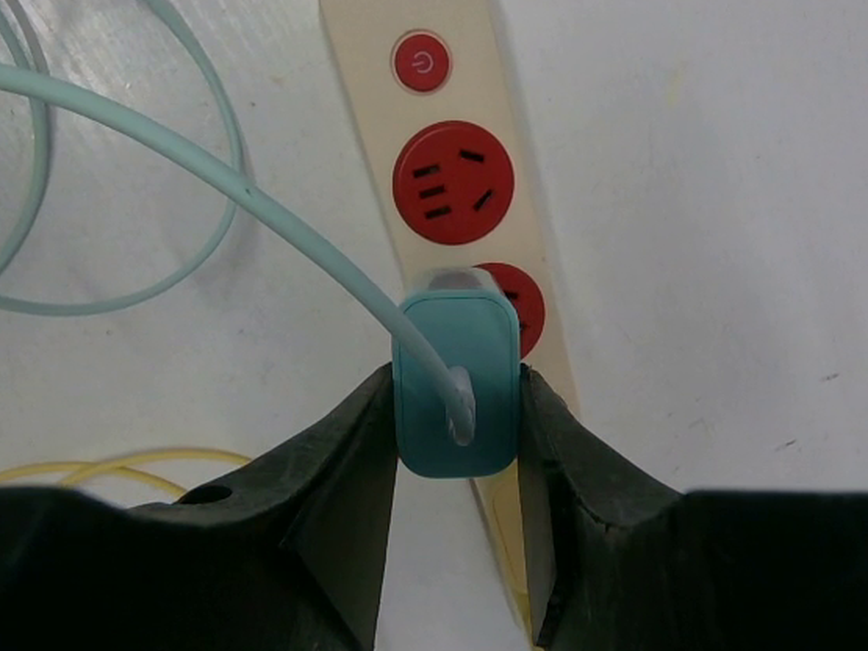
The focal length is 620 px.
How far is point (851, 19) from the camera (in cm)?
22.7
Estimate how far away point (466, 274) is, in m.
0.149
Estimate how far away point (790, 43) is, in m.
0.224
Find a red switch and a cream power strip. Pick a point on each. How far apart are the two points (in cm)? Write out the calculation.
Red switch: pixel (421, 61), depth: about 17.2 cm
Cream power strip: pixel (437, 105), depth: about 17.7 cm
Offset in the image plane: about 1.2 cm
Depth offset = 17.7 - 17.2 = 0.5 cm
Straight-line distance = sqrt(offset in the image plane^2 + depth offset^2) = sqrt(1.2^2 + 0.5^2) = 1.3 cm
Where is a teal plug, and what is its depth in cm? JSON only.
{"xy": [463, 382], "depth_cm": 12.6}
